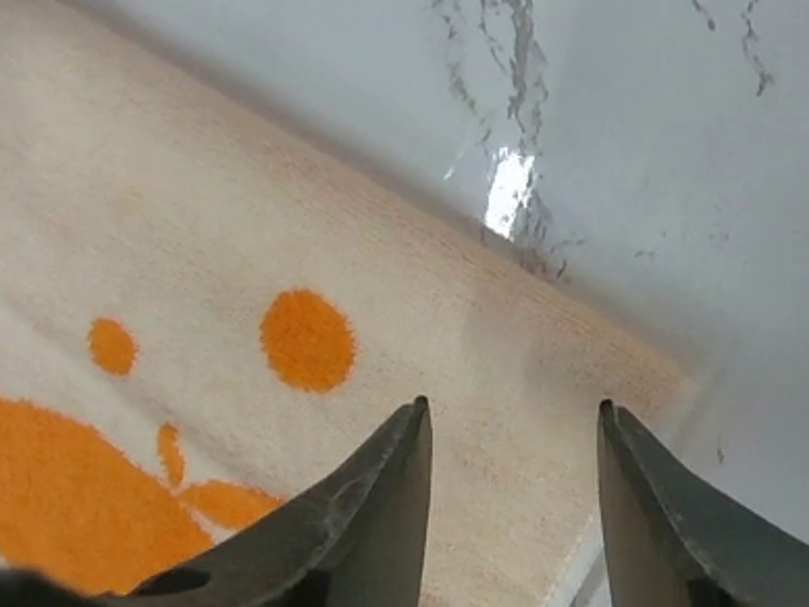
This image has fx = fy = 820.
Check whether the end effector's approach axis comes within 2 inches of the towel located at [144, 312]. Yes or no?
no

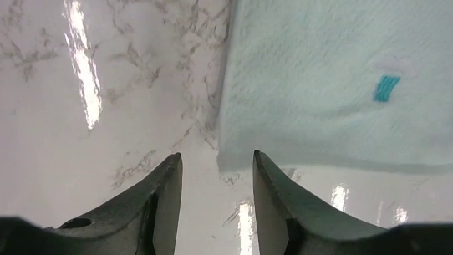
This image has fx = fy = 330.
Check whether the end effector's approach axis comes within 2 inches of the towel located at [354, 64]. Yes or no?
no

